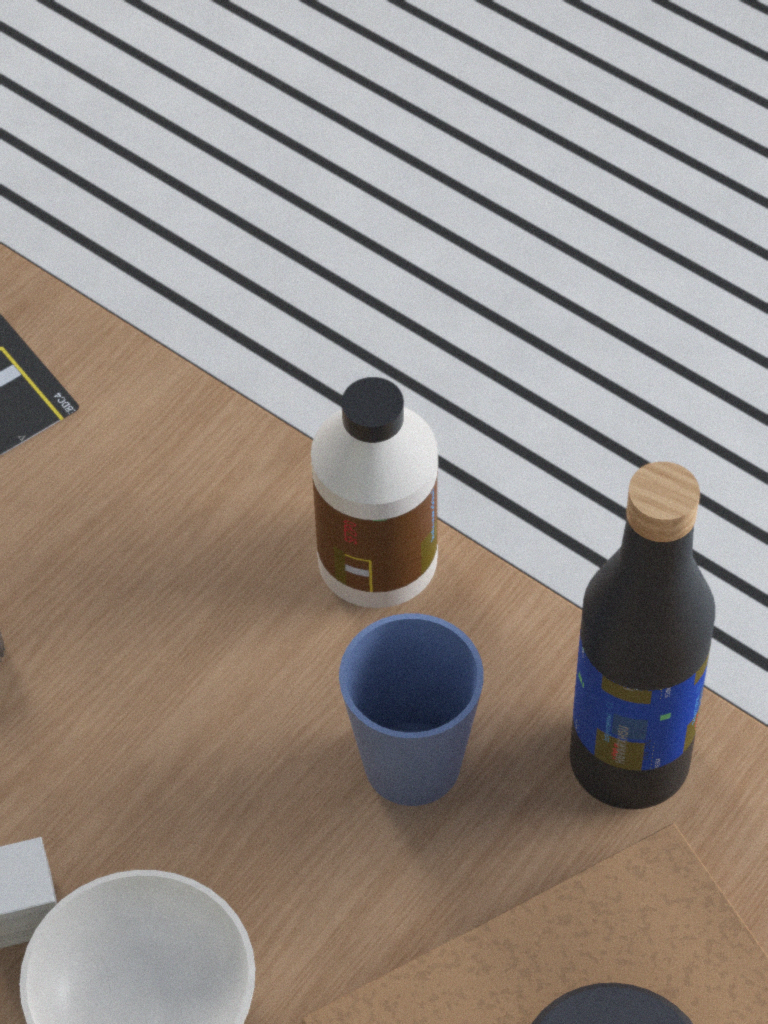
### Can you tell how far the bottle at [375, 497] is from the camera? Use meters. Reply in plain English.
From the lens, the bottle at [375, 497] is about 1.26 m away.

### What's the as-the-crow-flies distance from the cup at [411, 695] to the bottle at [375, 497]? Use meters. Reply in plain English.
The estimated distance from the bottle at [375, 497] to the cup at [411, 695] is 0.10 m.

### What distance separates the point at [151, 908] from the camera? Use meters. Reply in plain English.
The z-distance from the camera to the point at [151, 908] is 1.23 m.

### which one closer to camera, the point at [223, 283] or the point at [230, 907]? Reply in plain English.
Between the point at [223, 283] and the point at [230, 907], the lens is nearest to the point at [230, 907].

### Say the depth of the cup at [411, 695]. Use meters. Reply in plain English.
Looking through the camera, the cup at [411, 695] is about 1.28 m away.

